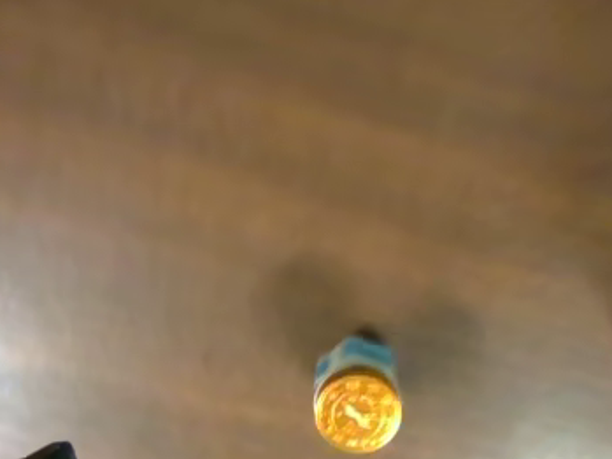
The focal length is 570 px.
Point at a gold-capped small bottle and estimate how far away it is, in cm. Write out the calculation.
Position in the image: (356, 405)
Edges: (316, 390), (397, 390)
Span in the image = 397 - 316 = 81 px
Actual span ≈ 3.6 cm
Depth = focal length × actual span / span in the image = 570 × 3.6 / 81 = 25.3 cm
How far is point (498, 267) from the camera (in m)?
0.298
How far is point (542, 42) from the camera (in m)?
0.277
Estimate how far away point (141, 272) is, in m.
0.291
